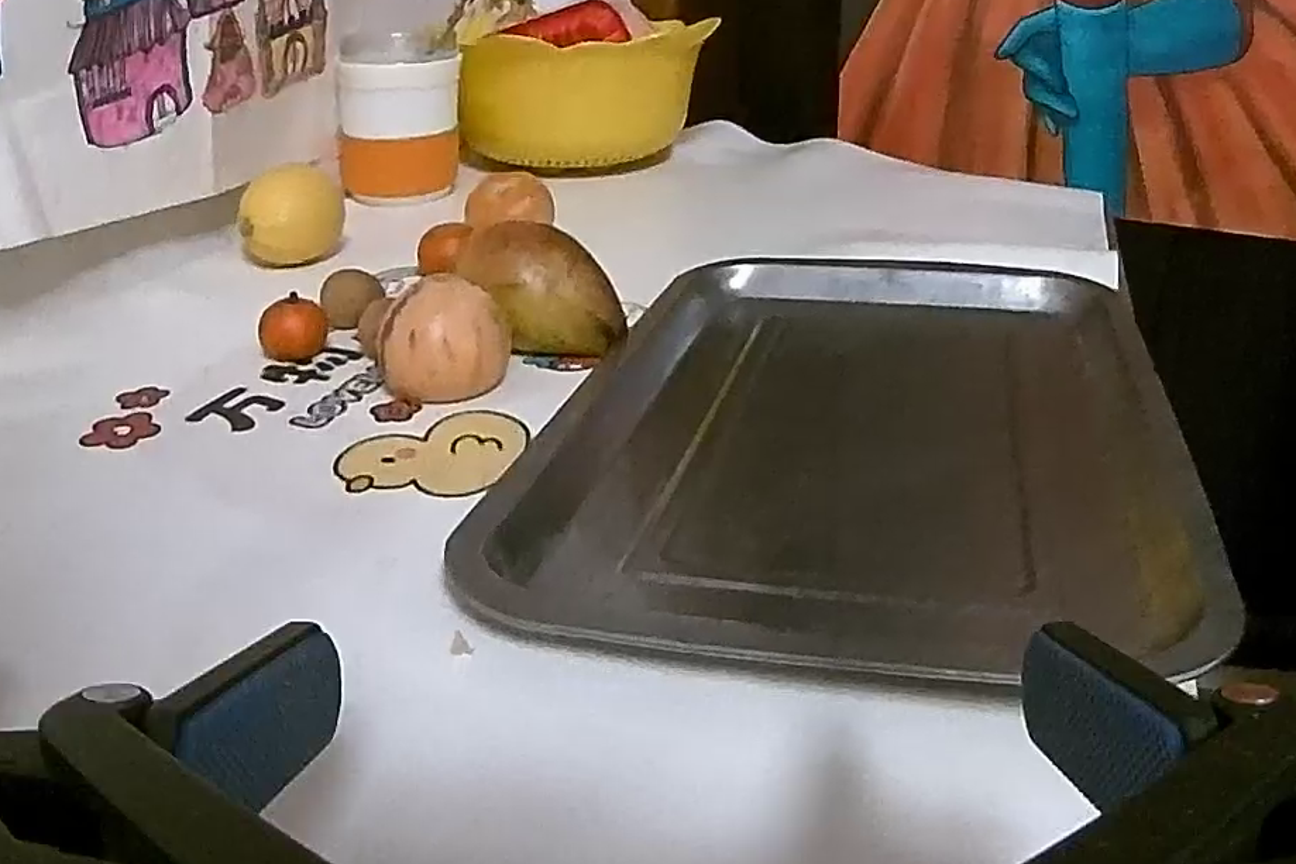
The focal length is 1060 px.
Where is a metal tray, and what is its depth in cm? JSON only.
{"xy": [812, 465], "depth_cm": 34.5}
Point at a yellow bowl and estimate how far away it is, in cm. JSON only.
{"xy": [539, 103], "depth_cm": 68.6}
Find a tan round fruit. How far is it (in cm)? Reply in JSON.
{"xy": [288, 212], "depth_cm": 51.9}
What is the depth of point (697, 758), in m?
0.218
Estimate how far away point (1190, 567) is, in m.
0.255
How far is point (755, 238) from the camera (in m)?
0.596
